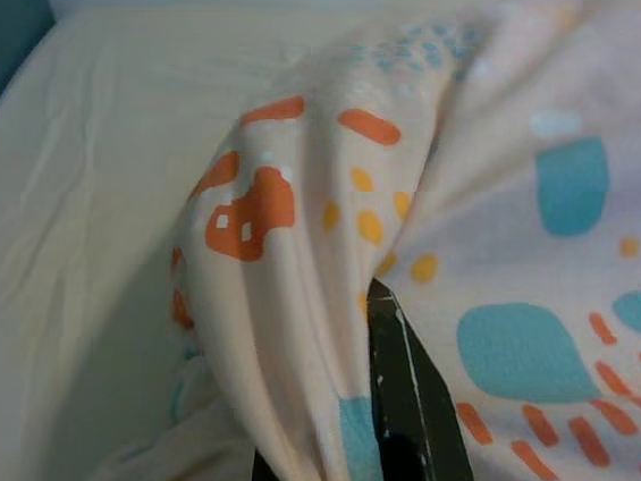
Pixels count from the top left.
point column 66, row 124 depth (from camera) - 47.5 cm
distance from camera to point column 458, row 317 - 10.7 cm
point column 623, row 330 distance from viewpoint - 10.9 cm
